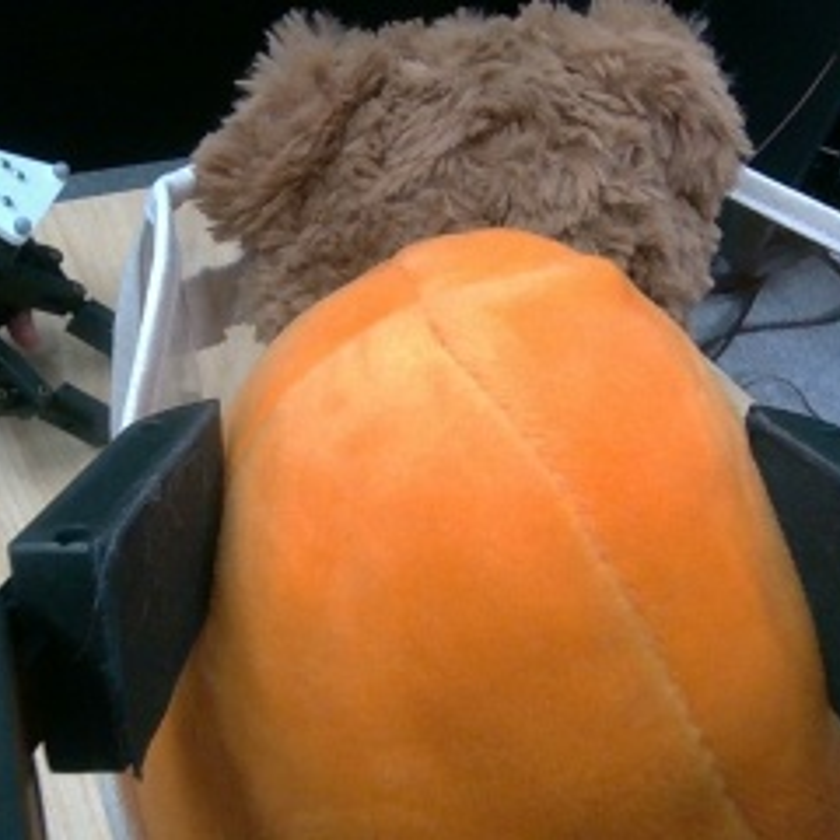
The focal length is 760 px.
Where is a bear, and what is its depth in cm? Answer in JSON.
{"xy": [467, 120], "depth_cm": 17.6}
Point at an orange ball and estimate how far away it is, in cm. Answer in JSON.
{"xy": [502, 561], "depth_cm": 7.4}
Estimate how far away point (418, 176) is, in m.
0.178
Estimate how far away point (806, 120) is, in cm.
129.6
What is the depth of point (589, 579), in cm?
7.4
